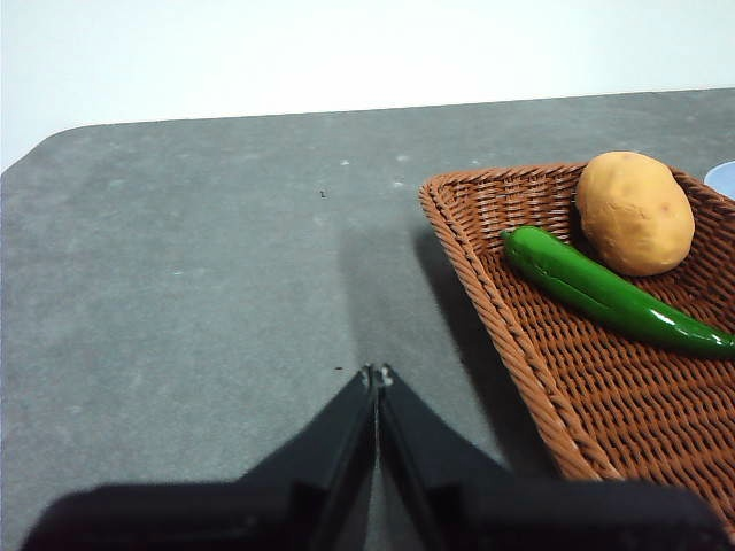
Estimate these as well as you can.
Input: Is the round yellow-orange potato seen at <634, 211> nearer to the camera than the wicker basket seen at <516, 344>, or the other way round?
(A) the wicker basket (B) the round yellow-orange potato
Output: A
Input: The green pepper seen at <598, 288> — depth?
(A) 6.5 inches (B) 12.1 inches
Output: B
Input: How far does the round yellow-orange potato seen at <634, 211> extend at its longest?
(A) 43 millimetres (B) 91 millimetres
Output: B
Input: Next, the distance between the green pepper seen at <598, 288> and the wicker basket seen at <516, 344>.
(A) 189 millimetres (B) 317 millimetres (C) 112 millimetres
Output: C
